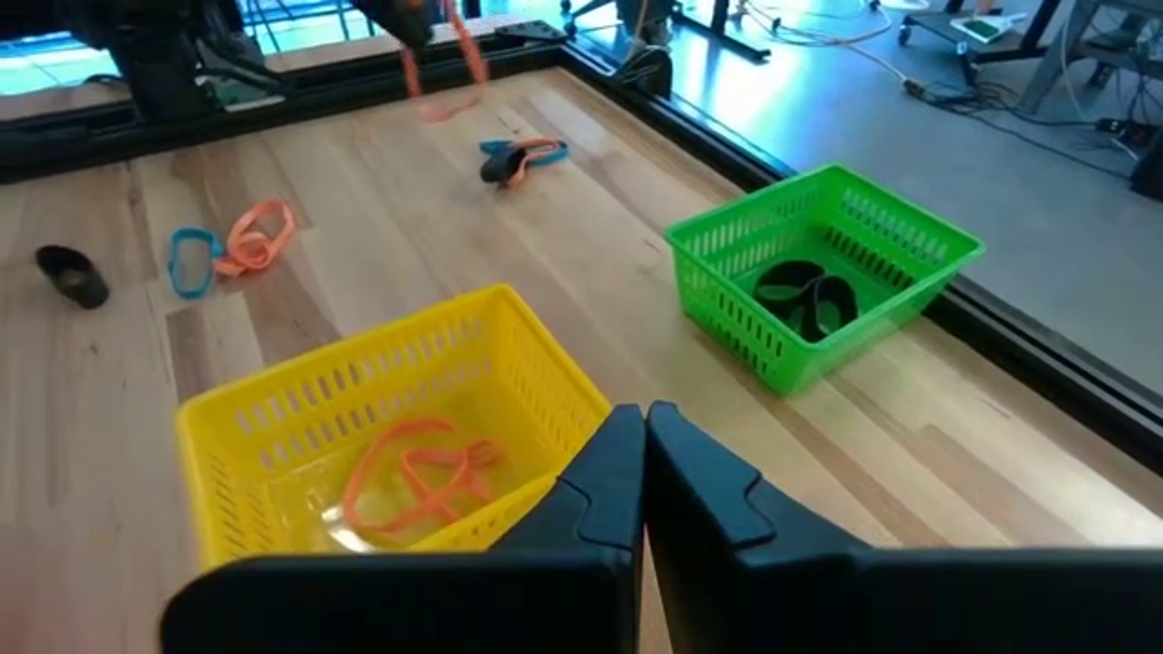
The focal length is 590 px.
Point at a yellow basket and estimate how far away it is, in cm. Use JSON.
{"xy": [466, 364], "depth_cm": 30.6}
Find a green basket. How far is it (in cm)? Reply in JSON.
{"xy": [825, 218], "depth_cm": 40.6}
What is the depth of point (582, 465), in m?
0.077
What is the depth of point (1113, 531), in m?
0.272
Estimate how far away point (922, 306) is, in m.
0.354
